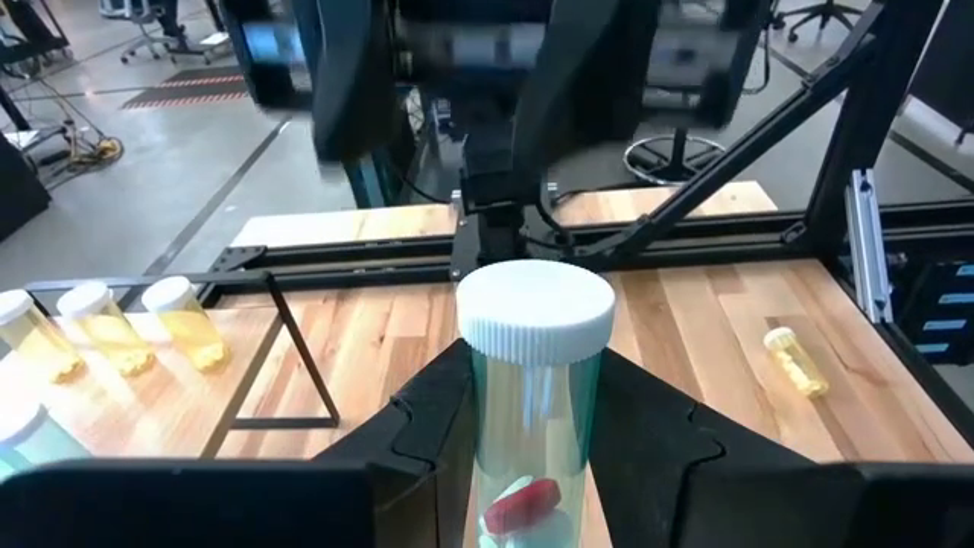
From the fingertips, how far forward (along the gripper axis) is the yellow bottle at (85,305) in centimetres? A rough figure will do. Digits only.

17

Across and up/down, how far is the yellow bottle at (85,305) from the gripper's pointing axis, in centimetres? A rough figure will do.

25 left / 6 down

